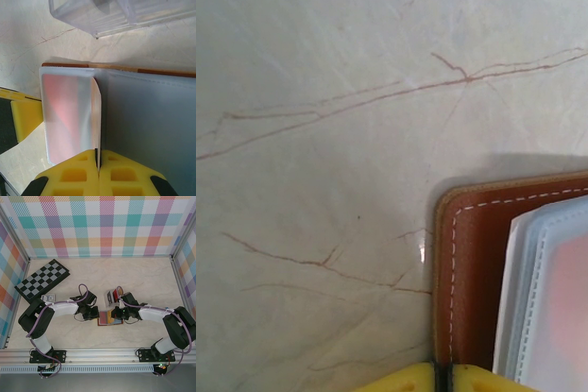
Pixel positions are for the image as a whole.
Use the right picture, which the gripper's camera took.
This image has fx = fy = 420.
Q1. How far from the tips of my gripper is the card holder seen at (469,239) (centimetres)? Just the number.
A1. 3.6

